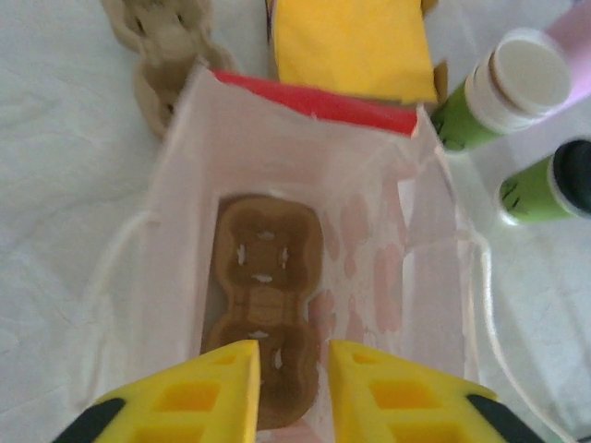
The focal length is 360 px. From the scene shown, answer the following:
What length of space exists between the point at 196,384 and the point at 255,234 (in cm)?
32.3

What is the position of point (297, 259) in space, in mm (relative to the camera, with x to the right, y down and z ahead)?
(8, 39, 384)

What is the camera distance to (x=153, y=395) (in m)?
0.065

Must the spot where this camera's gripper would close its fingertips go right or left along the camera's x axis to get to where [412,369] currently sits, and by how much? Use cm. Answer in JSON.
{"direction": "right", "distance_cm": 2.4}

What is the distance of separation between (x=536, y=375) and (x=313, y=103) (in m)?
0.471

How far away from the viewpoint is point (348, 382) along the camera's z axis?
6.8 cm

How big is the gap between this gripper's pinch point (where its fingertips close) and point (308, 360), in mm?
272

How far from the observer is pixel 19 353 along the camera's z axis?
331 millimetres

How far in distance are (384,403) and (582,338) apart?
0.556 meters

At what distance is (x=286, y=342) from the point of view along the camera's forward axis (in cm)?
36.4

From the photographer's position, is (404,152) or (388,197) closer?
(404,152)

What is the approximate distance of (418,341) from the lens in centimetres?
18.4

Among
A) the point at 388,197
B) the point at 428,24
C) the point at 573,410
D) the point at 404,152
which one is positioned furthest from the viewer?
the point at 428,24

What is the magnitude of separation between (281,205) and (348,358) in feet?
0.970

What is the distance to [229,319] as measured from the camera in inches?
13.29

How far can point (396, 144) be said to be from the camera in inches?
8.29

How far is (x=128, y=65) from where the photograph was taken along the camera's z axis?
1.346 feet

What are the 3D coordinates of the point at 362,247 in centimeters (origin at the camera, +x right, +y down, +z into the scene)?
(5.5, 1.9, 27.9)

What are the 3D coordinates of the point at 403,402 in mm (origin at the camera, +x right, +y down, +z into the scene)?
(22, 36, 71)

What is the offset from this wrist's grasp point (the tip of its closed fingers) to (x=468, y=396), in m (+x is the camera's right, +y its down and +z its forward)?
(0.030, -0.005, -0.030)

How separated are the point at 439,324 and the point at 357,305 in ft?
0.371

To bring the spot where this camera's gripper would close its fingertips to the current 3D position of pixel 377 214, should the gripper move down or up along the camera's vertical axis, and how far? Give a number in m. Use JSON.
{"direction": "up", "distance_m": 0.041}

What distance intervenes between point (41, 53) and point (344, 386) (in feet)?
1.576

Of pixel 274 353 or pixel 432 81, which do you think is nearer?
pixel 274 353

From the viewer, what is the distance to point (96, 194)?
0.375m

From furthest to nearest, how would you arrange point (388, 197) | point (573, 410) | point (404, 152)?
point (573, 410), point (388, 197), point (404, 152)

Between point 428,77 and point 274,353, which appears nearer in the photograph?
point 274,353
